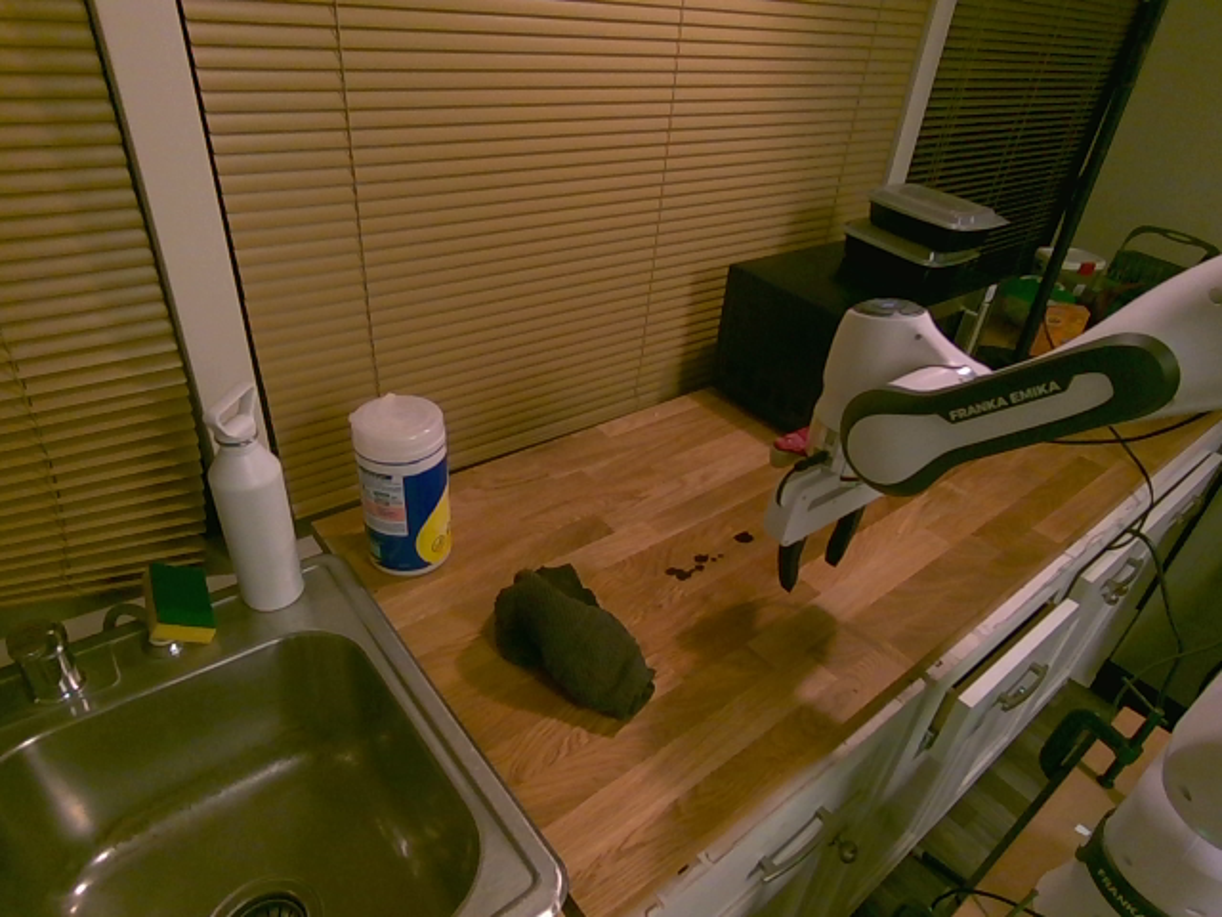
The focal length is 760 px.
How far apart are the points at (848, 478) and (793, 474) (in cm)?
7.6
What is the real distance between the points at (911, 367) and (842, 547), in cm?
28.2
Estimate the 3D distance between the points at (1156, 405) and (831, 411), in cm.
29.5
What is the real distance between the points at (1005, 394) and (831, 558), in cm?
41.1
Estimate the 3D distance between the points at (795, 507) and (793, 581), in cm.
13.6
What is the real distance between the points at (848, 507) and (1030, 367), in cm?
32.1
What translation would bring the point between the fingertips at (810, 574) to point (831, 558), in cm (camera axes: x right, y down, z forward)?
3.1, -1.6, 2.0
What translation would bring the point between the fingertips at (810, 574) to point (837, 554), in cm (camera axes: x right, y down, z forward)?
3.6, -2.2, 1.0
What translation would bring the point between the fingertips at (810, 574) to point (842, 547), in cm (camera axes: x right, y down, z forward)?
3.9, -3.3, -0.1
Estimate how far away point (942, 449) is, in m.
0.620
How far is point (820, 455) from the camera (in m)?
0.801
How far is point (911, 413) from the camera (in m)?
0.627
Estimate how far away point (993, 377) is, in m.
0.588
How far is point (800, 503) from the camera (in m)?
0.788
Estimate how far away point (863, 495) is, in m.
0.870
